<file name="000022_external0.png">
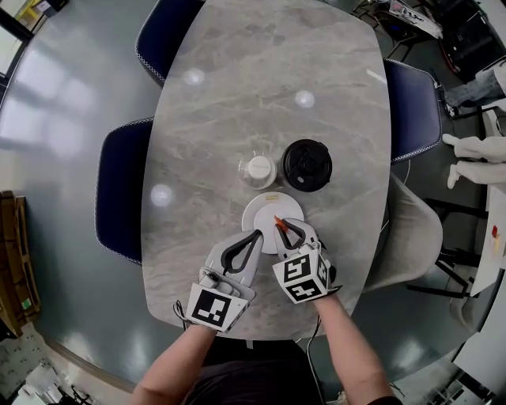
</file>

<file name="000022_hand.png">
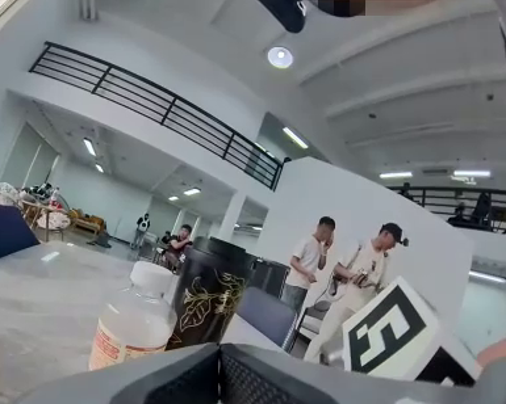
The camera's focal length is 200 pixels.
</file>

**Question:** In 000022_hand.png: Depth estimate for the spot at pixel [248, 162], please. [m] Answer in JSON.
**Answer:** {"answer_m": 5.14}

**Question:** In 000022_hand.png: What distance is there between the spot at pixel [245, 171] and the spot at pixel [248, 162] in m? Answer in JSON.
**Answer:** {"answer_m": 0.41}

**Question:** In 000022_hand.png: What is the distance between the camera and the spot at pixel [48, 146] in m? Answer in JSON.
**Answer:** {"answer_m": 4.31}

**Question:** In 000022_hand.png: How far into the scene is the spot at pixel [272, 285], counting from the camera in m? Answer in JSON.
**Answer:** {"answer_m": 2.98}

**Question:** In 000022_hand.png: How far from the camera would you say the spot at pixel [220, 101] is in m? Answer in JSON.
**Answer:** {"answer_m": 4.57}

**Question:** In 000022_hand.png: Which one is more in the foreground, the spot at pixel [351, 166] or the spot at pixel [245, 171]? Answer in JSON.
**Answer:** {"answer": "spot at pixel [245, 171]"}

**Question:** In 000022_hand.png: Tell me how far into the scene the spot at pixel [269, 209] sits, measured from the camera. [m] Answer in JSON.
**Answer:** {"answer_m": 4.89}

